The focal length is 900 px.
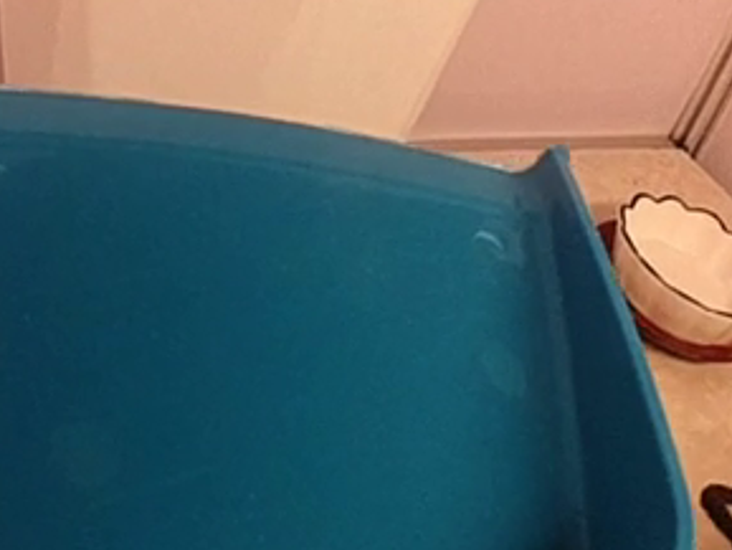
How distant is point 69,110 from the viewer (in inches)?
5.91

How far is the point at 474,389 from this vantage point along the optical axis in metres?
0.14

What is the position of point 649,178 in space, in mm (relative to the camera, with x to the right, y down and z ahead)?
(282, -100, 863)

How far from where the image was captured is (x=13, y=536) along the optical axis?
0.348 ft

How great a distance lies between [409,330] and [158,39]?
0.20 m

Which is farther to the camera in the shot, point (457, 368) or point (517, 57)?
point (517, 57)

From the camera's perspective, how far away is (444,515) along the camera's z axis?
127 millimetres

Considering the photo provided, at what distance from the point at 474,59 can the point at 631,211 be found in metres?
0.19

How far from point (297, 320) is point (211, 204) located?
0.084 feet

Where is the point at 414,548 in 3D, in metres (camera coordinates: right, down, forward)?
(0.007, 0.038, 0.122)

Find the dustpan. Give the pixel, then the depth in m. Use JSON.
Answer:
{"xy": [216, 437], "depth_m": 0.123}

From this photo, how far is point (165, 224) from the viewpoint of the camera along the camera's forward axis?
0.466ft

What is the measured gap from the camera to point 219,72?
12.26 inches

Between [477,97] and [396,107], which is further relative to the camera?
[477,97]

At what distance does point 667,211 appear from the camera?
711 mm

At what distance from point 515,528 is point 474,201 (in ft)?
0.21

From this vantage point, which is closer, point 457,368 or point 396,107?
point 457,368

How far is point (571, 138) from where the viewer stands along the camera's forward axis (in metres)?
0.90
